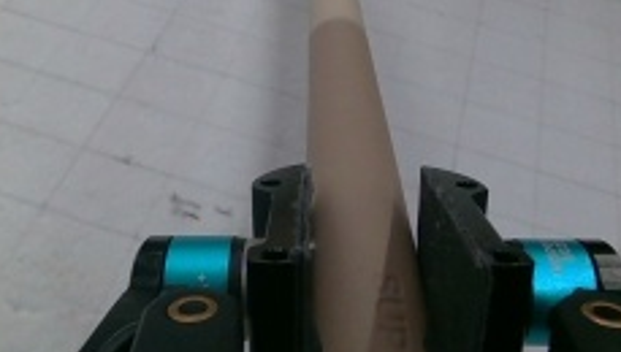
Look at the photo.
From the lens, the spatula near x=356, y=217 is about 4.2 in away.
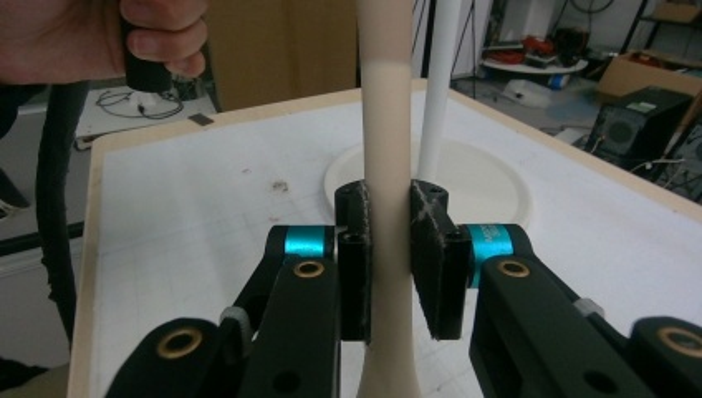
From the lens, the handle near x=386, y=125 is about 3.7 in away.
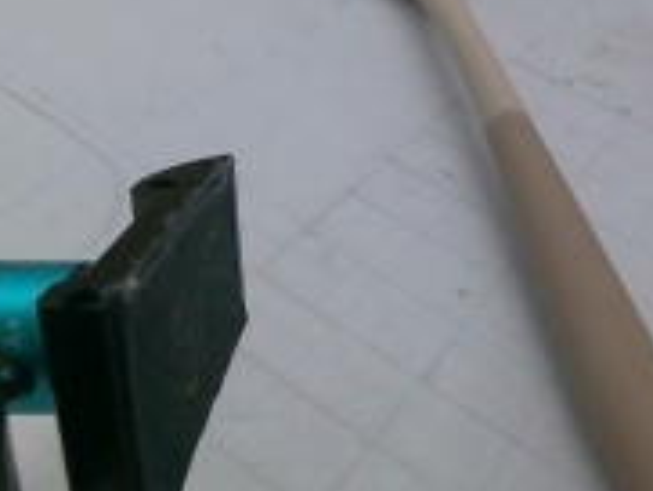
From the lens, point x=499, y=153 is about 8.5 in away.
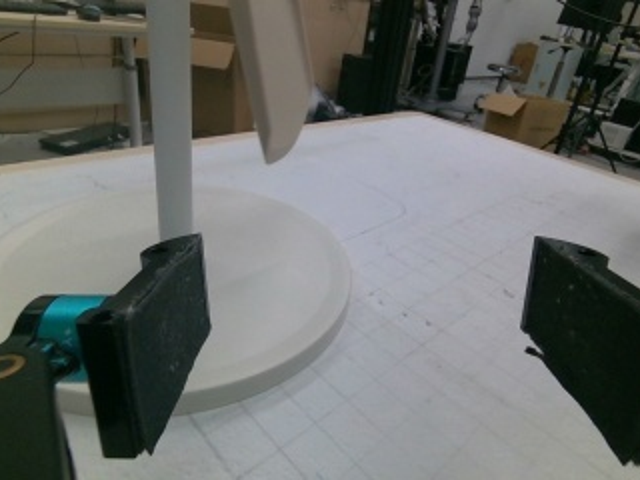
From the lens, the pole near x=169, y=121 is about 8.3 in away.
